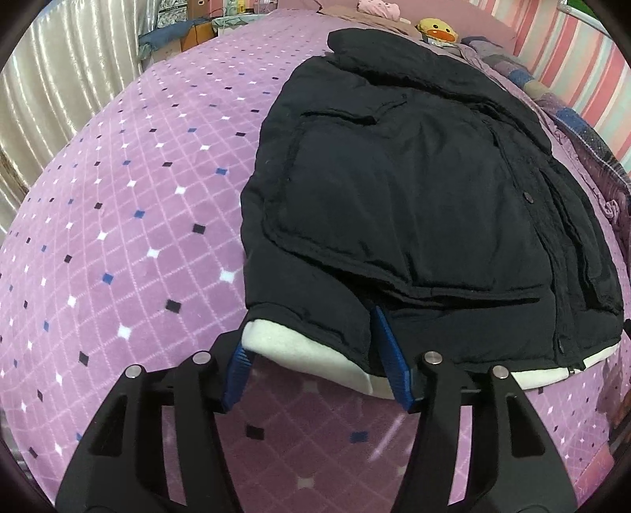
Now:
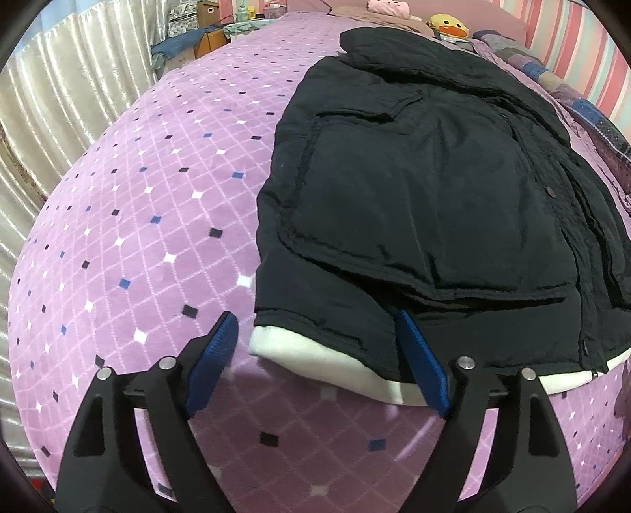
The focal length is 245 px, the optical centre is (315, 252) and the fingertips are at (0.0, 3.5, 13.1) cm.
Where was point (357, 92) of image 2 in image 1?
[343, 93]
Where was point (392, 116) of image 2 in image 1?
[376, 119]
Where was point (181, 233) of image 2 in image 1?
[164, 229]
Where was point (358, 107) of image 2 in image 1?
[343, 108]
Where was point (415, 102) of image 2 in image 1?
[399, 105]
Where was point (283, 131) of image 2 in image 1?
[268, 128]
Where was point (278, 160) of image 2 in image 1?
[262, 157]
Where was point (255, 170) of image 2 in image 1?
[239, 167]
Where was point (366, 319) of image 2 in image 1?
[347, 314]
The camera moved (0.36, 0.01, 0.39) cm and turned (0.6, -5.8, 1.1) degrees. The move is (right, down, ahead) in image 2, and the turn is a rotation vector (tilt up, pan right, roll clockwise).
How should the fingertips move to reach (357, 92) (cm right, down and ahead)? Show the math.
In image 1: (343, 93)
Lens distortion: too large to triangulate
Estimated depth ~ 18.1 cm
Right of the camera ~ 3.8 cm
Down from the camera ~ -14.2 cm
From the fingertips = (right, down, depth) - fingertips = (3.8, -14.2, 18.1) - (0.0, 3.5, 13.1) = (3.8, -17.7, 5.0) cm
Would the fingertips close on that exact spot? no
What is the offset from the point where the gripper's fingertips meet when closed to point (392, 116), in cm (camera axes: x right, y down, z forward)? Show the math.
In image 1: (376, 119)
Lens distortion: too large to triangulate
Estimated depth ~ 16.0 cm
Right of the camera ~ 5.9 cm
Down from the camera ~ -10.4 cm
From the fingertips = (right, down, depth) - fingertips = (5.9, -10.4, 16.0) - (0.0, 3.5, 13.1) = (5.9, -13.9, 2.9) cm
Would the fingertips close on that exact spot? no
